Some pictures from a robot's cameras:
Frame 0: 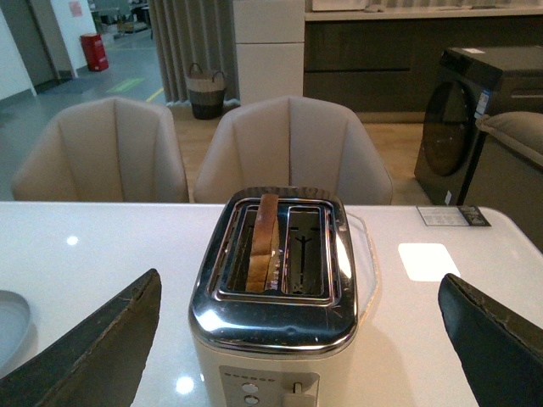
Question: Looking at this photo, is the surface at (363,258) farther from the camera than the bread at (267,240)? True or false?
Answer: true

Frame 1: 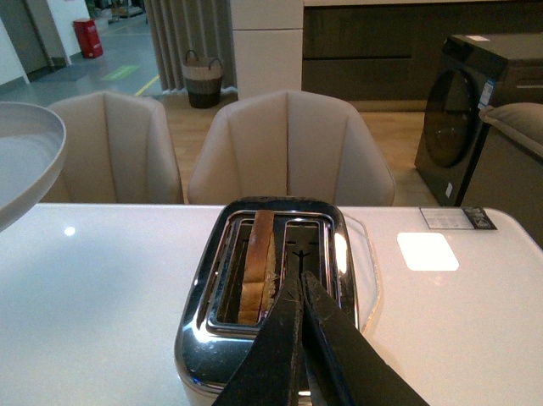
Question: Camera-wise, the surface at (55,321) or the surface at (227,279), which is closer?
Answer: the surface at (227,279)

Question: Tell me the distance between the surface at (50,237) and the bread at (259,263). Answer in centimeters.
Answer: ~57.0cm

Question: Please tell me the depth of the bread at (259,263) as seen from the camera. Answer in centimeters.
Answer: ~30.6cm

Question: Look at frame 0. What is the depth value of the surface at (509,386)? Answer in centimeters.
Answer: ~7.5cm

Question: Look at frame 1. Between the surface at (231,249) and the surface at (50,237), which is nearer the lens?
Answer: the surface at (231,249)

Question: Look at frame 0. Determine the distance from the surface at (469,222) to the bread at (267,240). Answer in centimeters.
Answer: ~57.4cm

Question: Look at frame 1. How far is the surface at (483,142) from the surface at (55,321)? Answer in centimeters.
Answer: ~181.8cm

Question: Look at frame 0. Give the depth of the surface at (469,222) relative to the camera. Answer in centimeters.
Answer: ~71.8cm

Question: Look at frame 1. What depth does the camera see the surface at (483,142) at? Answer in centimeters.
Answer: ~161.8cm

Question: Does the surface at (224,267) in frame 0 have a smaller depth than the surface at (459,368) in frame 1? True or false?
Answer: true

